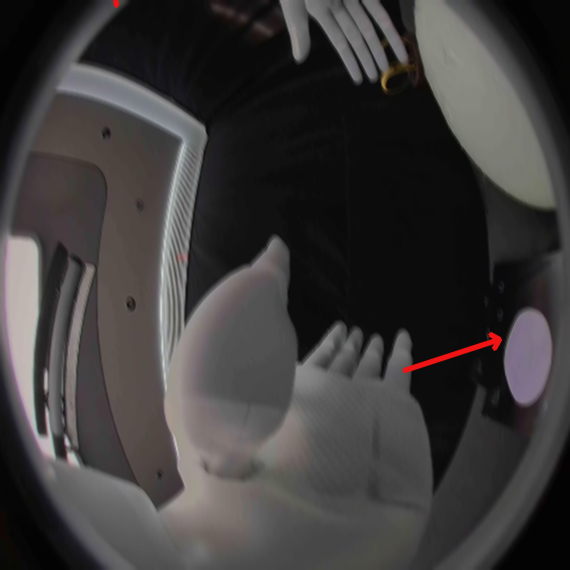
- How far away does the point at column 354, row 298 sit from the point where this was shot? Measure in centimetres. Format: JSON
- {"estimate_cm": 52.1}
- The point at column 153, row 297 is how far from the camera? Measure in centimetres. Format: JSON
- {"estimate_cm": 101.3}
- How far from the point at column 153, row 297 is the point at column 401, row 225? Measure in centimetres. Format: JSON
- {"estimate_cm": 154.1}
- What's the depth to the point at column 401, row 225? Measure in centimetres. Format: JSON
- {"estimate_cm": 43.2}
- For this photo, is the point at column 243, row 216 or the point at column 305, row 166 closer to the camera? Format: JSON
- {"estimate": "point at column 305, row 166"}
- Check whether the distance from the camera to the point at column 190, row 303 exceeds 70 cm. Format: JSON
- {"estimate": true}
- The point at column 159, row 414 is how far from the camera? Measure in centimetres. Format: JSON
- {"estimate_cm": 102.1}
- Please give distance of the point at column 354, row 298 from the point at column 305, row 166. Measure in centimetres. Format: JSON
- {"estimate_cm": 48.9}
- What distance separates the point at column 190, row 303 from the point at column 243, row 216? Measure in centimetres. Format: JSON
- {"estimate_cm": 77.7}
